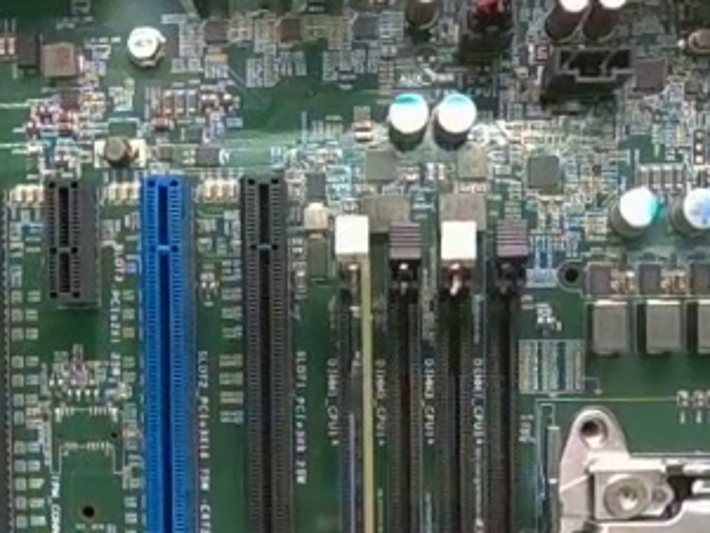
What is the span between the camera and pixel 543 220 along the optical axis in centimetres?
19.7

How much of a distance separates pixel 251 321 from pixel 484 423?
0.173 ft

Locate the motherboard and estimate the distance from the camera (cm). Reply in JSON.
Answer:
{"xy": [43, 93], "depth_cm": 20.2}

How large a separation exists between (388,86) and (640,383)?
0.081 meters

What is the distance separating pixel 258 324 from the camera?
19.0cm

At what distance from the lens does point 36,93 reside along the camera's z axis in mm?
202

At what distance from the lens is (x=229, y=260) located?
19.8 centimetres

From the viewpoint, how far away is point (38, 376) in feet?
0.645

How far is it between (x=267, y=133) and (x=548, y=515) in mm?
99

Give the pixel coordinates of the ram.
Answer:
(371, 444)

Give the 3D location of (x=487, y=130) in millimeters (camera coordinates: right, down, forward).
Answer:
(27, -28, 199)

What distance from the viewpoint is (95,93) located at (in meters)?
0.201

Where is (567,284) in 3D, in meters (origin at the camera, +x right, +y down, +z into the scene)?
(0.044, 0.004, 0.195)

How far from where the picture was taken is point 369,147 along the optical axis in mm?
199

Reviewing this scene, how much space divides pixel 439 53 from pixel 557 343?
0.214ft

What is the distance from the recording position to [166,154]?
19.9 centimetres
